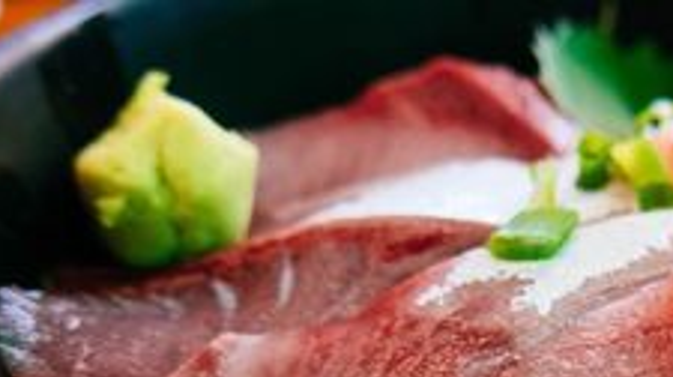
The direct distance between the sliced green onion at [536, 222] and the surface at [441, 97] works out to 5.0 centimetres.
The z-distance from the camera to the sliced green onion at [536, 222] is 23.8 centimetres.
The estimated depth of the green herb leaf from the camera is 30.8 centimetres.
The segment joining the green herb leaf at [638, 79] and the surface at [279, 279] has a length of 7.9 centimetres.
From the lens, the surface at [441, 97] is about 28.3 centimetres away.
